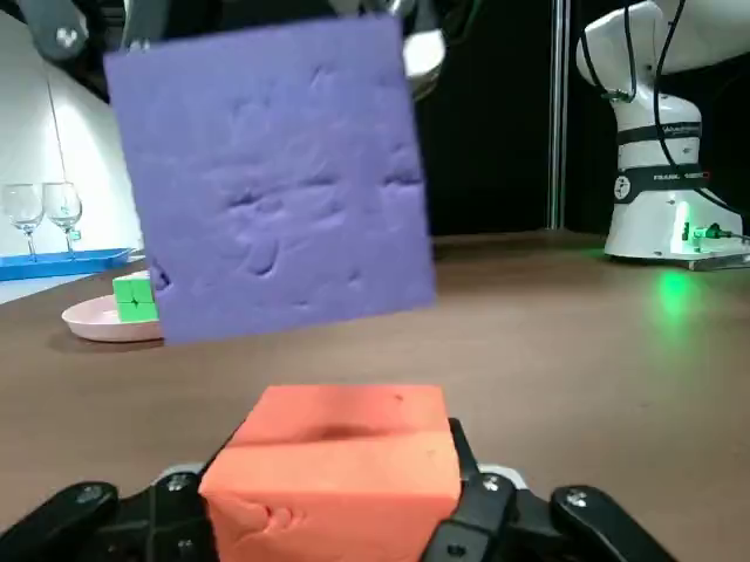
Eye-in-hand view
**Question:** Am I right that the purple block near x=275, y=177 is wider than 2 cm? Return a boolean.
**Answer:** True

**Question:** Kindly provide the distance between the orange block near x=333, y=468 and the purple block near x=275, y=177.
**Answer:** ~6.9 cm

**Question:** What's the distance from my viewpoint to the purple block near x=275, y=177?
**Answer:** ~8.7 cm

